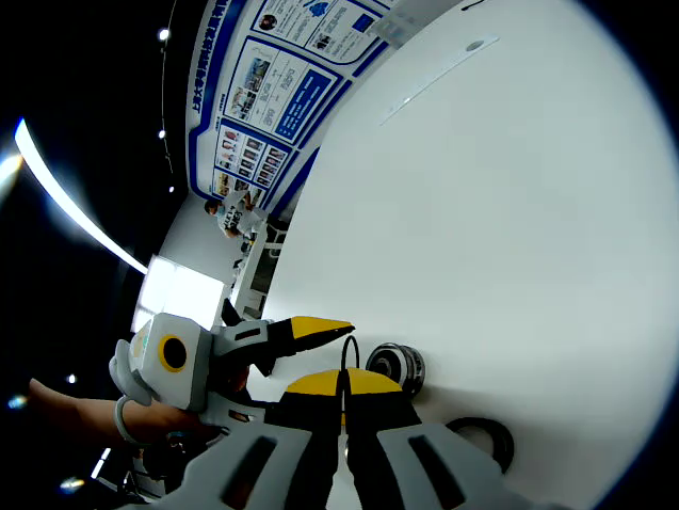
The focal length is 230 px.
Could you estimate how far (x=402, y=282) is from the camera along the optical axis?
0.184m

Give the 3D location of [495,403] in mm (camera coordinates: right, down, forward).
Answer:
(81, 76, 77)

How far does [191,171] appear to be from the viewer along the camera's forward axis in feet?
10.324

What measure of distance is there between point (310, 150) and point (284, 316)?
255.4 centimetres

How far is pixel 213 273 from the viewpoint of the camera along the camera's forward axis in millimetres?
3642

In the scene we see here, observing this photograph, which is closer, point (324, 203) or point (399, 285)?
point (399, 285)

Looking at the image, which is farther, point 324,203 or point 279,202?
point 279,202

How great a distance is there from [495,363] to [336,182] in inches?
17.37

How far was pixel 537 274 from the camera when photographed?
0.086 meters

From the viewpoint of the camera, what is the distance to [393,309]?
7.06 inches

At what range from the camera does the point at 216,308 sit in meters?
3.546

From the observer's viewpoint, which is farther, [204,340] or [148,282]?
[148,282]

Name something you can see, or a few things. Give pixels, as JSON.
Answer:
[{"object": "ring", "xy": [345, 357]}]

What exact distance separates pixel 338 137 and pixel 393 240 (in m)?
0.585

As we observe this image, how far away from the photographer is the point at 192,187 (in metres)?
3.560

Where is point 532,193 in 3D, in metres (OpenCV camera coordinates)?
(0.122, -0.041, 0.100)

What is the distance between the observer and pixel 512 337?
0.088 meters

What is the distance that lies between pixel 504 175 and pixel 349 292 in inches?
7.69
